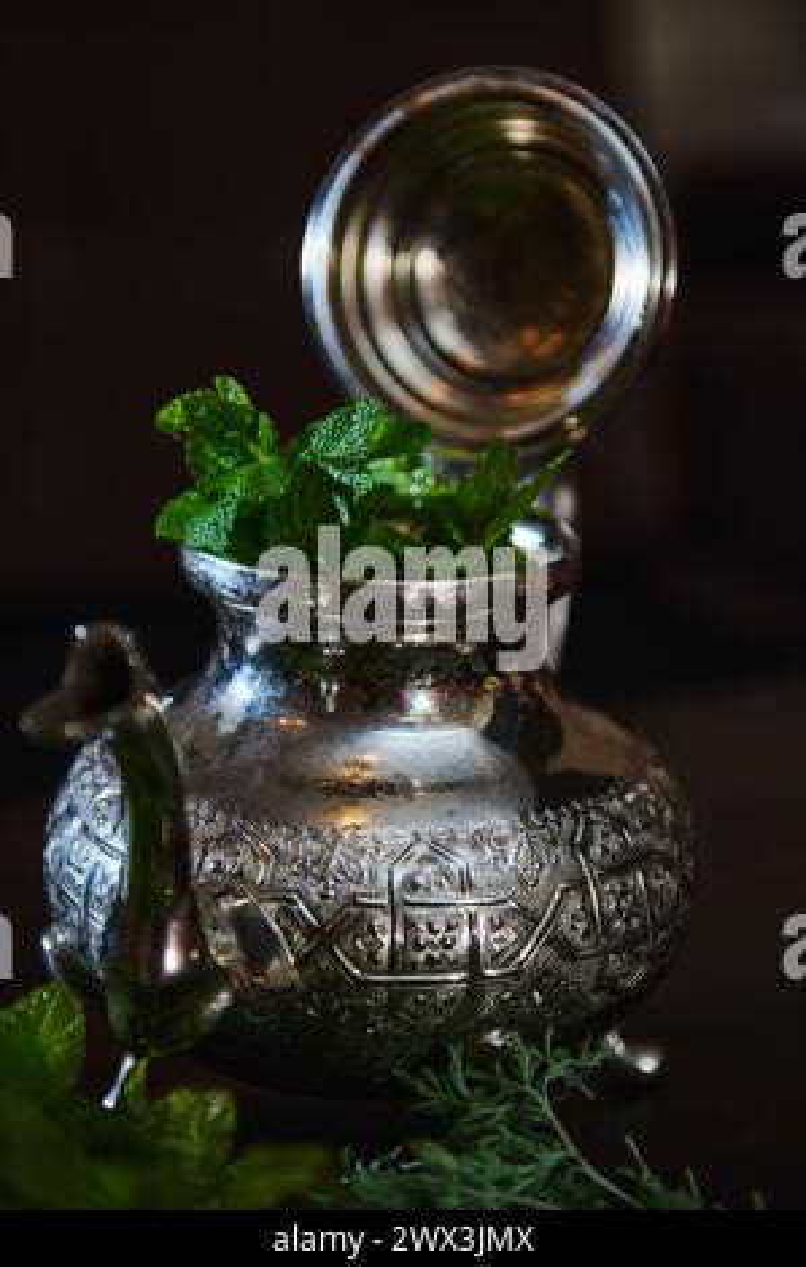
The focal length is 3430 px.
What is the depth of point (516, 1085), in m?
0.67
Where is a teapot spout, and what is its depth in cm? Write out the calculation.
Location: (157, 850)
Edges: (98, 624), (179, 1049)
Apparent size = sqrt((179 - 98)^2 + (1049 - 624)^2) = 433 px
Physical size ≈ 8.3 cm
Depth = focal length * physical size / apparent size = 3430 * 8.3 / 433 = 65.7 cm
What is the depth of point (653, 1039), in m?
0.75
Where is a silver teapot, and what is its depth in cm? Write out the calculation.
Location: (400, 750)
Edges: (287, 1082), (545, 79)
Apparent size = sqrt((545 - 287)^2 + (1082 - 79)^2) = 1036 px
Physical size ≈ 20.9 cm
Depth = focal length * physical size / apparent size = 3430 * 20.9 / 1036 = 69.2 cm
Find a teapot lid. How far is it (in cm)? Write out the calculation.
Location: (491, 260)
Edges: (451, 454), (529, 71)
Apparent size = sqrt((529 - 451)^2 + (454 - 71)^2) = 391 px
Physical size ≈ 9.1 cm
Depth = focal length * physical size / apparent size = 3430 * 9.1 / 391 = 79.8 cm
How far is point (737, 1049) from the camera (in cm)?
74.7
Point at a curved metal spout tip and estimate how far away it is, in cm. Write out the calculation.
Location: (90, 686)
Edges: (41, 739), (136, 640)
Apparent size = sqrt((136 - 41)^2 + (739 - 640)^2) = 137 px
Physical size ≈ 2.6 cm
Depth = focal length * physical size / apparent size = 3430 * 2.6 / 137 = 65.1 cm
